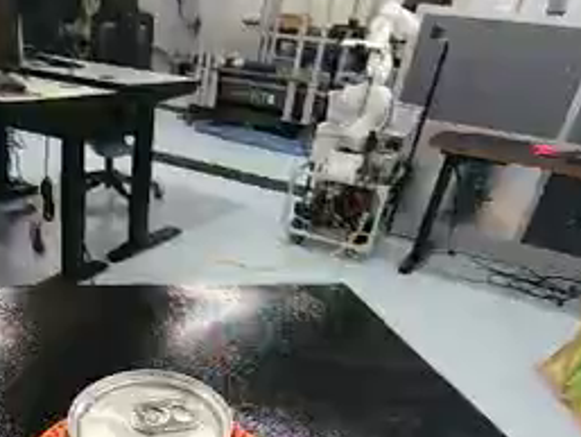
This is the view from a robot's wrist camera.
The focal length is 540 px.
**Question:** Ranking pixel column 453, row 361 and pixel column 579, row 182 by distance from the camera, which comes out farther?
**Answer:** pixel column 579, row 182

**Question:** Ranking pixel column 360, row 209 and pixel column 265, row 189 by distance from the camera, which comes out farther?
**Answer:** pixel column 265, row 189

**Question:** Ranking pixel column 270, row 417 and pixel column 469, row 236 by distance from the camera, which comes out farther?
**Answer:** pixel column 469, row 236

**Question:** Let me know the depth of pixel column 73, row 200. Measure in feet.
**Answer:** 6.9

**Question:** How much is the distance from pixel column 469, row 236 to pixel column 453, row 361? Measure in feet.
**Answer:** 4.4

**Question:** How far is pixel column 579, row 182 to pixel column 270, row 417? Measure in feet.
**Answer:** 10.4

